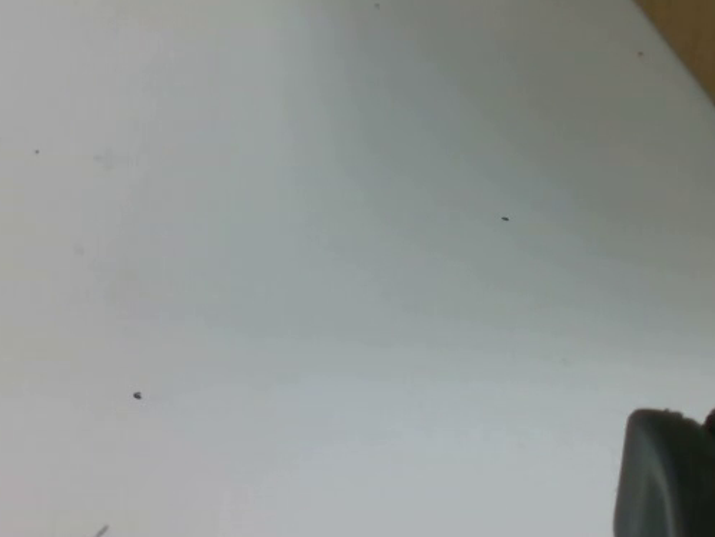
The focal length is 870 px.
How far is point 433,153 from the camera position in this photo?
0.409 meters

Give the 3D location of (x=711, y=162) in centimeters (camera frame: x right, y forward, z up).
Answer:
(16.2, 40.1, 4.8)

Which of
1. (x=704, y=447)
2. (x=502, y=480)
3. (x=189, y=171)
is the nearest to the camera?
(x=704, y=447)

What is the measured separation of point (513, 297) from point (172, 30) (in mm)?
291

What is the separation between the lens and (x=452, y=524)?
251 millimetres

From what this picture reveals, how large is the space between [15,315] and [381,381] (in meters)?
0.139

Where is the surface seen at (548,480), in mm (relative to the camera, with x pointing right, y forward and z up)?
(58, 263, -65)

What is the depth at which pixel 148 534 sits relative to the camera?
0.815 ft

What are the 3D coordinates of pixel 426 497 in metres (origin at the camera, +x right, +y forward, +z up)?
(0.021, 0.259, -0.069)

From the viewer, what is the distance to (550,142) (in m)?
0.416

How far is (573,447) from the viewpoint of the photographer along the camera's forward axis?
0.894 ft

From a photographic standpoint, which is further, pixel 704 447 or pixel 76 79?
pixel 76 79

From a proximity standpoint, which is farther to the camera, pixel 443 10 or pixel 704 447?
pixel 443 10

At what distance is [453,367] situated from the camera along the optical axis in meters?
0.301

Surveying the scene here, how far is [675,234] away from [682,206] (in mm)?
21

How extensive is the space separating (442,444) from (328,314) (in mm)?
73

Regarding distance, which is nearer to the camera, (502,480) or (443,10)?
(502,480)

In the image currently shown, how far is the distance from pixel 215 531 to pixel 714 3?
354mm

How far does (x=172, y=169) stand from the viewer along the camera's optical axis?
0.400 m

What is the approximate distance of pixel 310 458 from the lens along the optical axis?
0.270 metres

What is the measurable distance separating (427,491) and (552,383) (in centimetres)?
6.3

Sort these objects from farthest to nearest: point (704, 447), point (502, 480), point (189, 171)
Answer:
point (189, 171) → point (502, 480) → point (704, 447)

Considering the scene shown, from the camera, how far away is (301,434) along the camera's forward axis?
27.8cm
